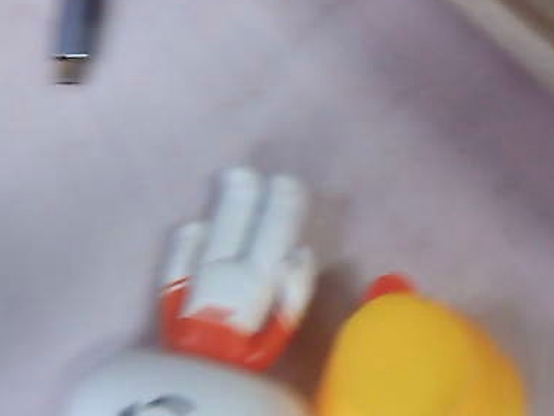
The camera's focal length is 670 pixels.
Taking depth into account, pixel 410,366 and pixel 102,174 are 112mm apart.
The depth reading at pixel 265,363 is 155mm.
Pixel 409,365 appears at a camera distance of 126mm.
